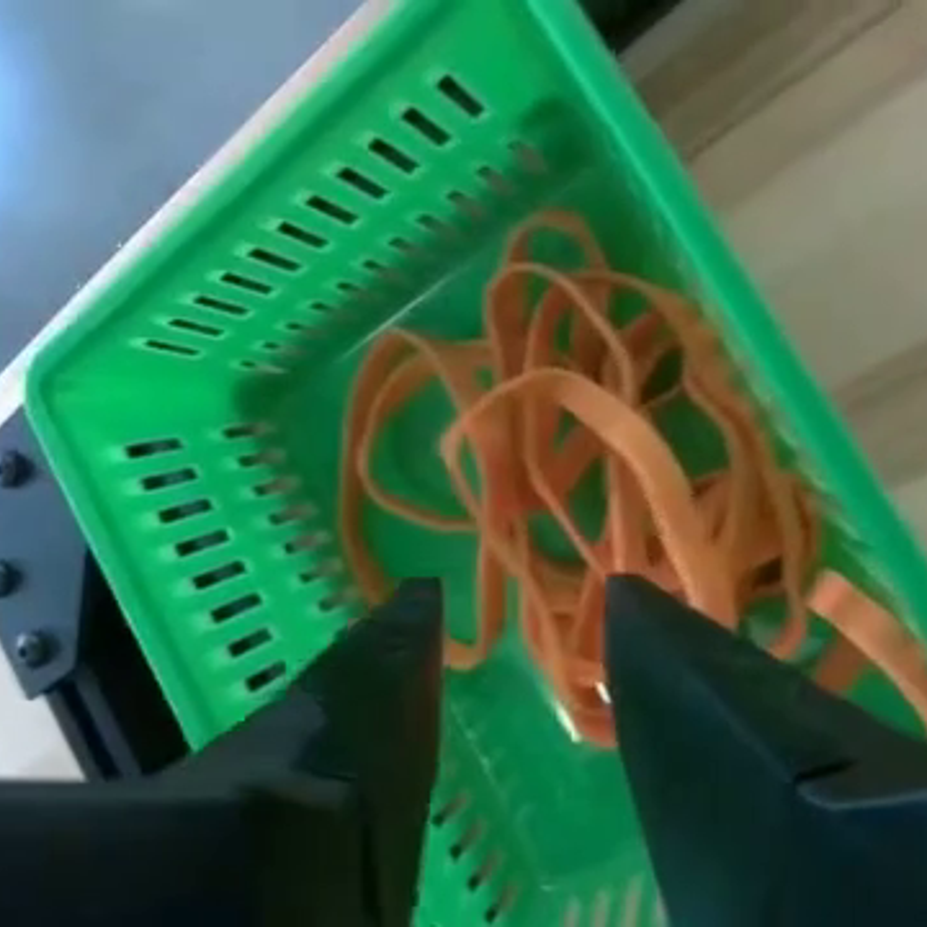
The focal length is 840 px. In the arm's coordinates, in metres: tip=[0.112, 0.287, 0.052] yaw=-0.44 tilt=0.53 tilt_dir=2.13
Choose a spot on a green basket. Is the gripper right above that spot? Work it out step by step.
Green basket: pixel (397, 307)
Where the gripper would land: (619, 565)
Offset right in the picture ≈ -0.049 m
Offset up in the picture ≈ 0.048 m
Picture right, in the arm's axes = (cos(yaw), sin(yaw)) = (cos(-0.44), sin(-0.44)) = (0.905, -0.426)
Picture up, in the arm's axes = (-sin(yaw), cos(yaw)) = (0.426, 0.905)
Move = offset right * picture right + offset up * picture up = -0.049 * (0.905, -0.426) + 0.048 * (0.426, 0.905) = (-0.024, 0.064) m
Goal = tip + move = (0.112, 0.287) + (-0.024, 0.064) = (0.088, 0.351) m
Length of the move = sqrt((-0.024)^2 + 0.064^2) = 0.068 m
Lined up (within 0.02 m)? 0.068 >= 0.02, so no
